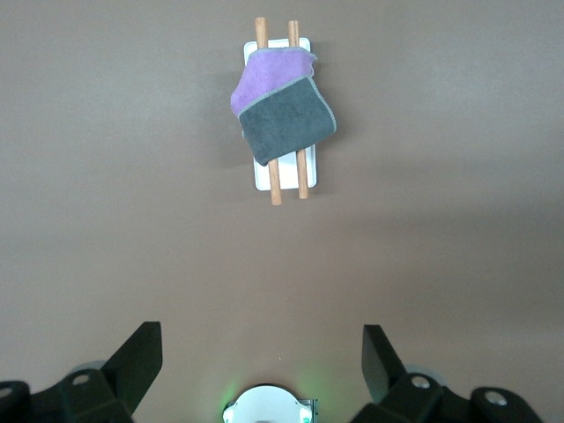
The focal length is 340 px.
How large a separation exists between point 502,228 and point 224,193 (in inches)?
20.13

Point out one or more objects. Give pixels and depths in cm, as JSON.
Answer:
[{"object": "white rack", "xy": [261, 181], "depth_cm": 59.7}, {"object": "towel", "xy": [280, 110], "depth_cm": 44.6}]

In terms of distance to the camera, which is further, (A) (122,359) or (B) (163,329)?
(B) (163,329)

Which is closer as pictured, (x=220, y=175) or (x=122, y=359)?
(x=122, y=359)

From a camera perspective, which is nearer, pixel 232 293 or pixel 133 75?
pixel 133 75

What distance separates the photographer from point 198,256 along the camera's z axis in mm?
641

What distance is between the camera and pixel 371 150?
1.931ft

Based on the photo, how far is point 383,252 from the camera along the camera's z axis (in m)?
0.635

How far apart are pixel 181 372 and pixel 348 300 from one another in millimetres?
378

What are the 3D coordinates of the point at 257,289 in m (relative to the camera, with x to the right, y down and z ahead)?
(-0.052, 0.143, 0.657)

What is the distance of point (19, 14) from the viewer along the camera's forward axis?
54.1cm

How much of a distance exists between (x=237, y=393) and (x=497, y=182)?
25.82 inches

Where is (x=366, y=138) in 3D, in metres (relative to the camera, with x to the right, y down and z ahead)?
(0.139, -0.131, 0.584)

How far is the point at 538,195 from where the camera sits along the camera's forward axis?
604 millimetres

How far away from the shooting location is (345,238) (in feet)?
2.064

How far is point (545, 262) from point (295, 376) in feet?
1.752

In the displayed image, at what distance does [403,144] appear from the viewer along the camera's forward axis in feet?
1.920

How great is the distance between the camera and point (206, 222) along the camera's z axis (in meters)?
0.625
